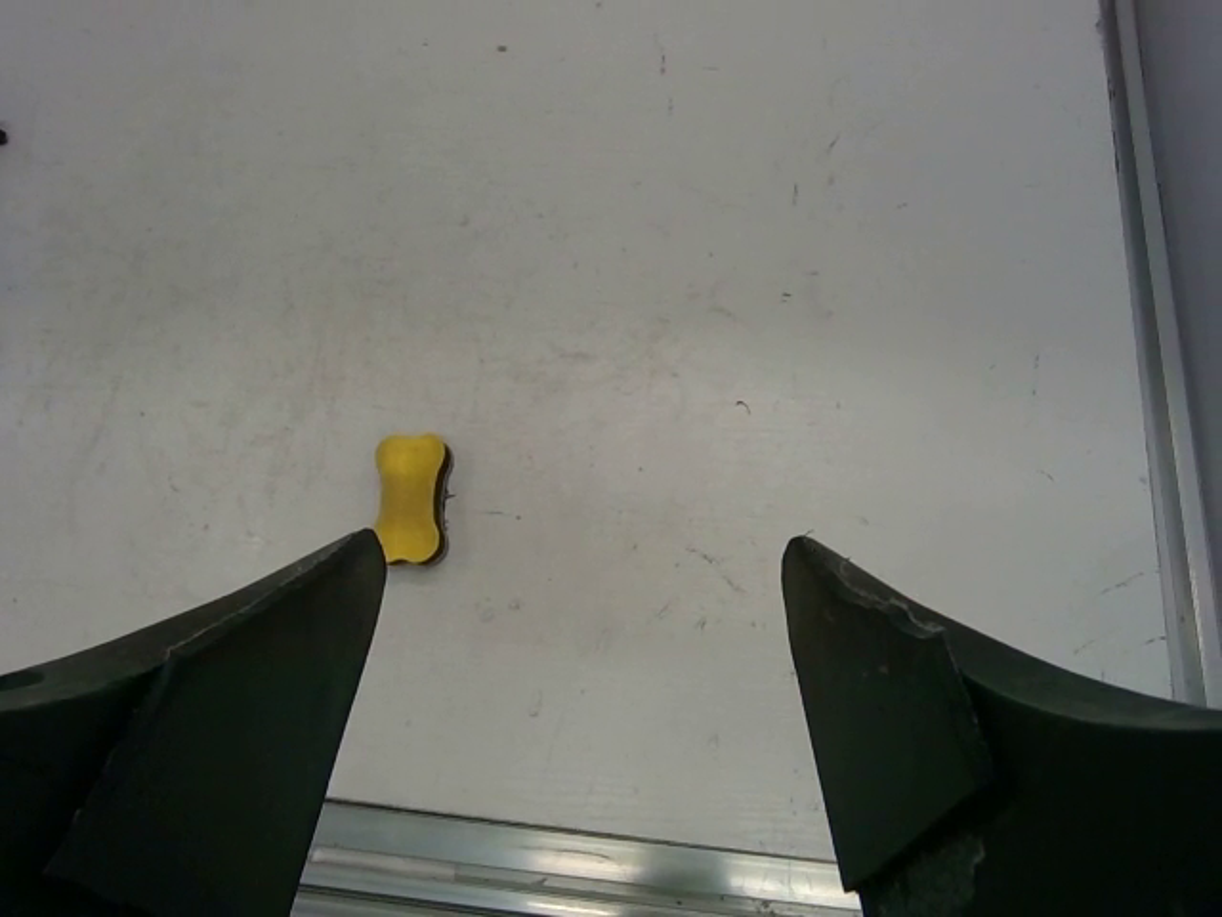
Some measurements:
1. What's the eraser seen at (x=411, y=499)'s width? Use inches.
approx. 1.4 inches
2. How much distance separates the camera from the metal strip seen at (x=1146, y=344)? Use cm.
approx. 41.2 centimetres
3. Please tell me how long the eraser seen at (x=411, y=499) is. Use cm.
approx. 7.1 centimetres
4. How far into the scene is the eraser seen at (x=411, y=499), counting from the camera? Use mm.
approx. 406 millimetres
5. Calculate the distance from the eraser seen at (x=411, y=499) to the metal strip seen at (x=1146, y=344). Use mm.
approx. 416 millimetres
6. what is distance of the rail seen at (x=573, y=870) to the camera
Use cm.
approx. 36.5 centimetres
